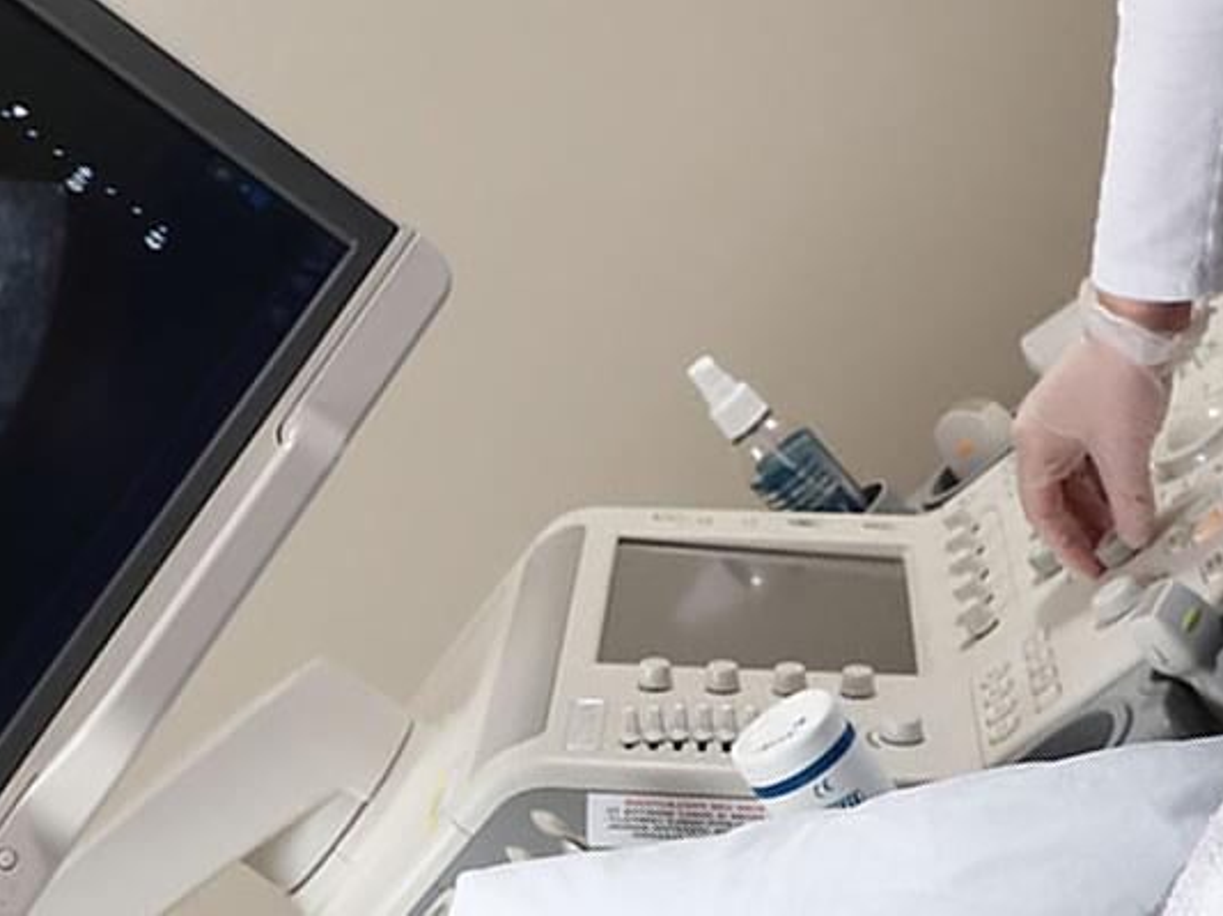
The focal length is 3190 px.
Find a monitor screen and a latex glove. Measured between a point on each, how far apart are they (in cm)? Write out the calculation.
Monitor screen: pixel (756, 609), depth: about 189.0 cm
Latex glove: pixel (1100, 430), depth: about 177.8 cm
Difference in the image plane: about 22.5 cm
Depth difference = 189.0 - 177.8 = 11.2 cm
Total distance = sqrt(difference in the image plane^2 + depth difference^2) = sqrt(22.5^2 + 11.2^2) = 25.1 cm
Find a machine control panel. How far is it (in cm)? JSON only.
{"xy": [946, 584], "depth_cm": 190.9}
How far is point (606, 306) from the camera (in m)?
2.227
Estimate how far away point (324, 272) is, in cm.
170.7
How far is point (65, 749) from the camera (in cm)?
153.2
